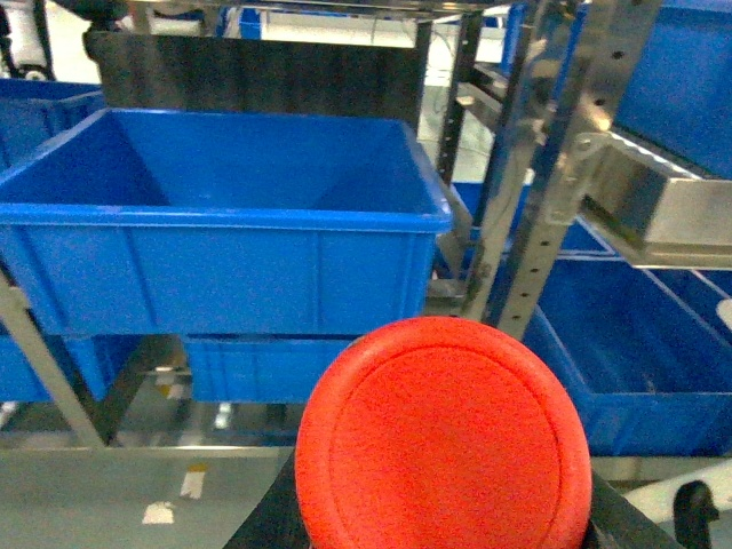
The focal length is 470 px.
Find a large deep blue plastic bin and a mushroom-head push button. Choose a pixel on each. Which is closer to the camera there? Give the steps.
Large deep blue plastic bin: at (219, 240), depth ≈ 43.6 cm
Mushroom-head push button: at (445, 437), depth ≈ 6.7 cm
Depths: 6.7 < 43.6
Closer: mushroom-head push button
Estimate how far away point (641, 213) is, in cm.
48.5
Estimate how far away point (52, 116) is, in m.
0.860
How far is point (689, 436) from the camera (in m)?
0.818
